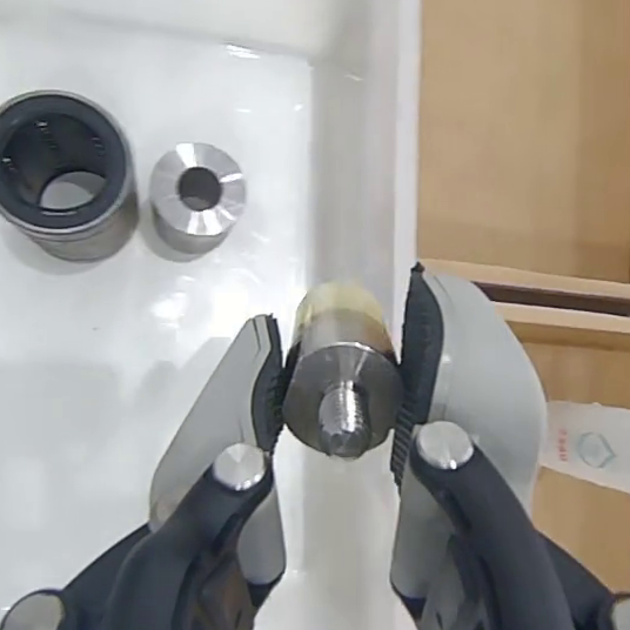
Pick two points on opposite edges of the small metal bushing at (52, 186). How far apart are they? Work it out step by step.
Physical size ≈ 5.0 cm
Edge pixels: (18, 228), (109, 118)
Size in the image = √((109 - 18)² + (228 - 118)²) = 143 px
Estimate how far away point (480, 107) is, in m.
0.329
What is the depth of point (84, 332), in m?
0.261
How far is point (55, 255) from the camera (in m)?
0.247
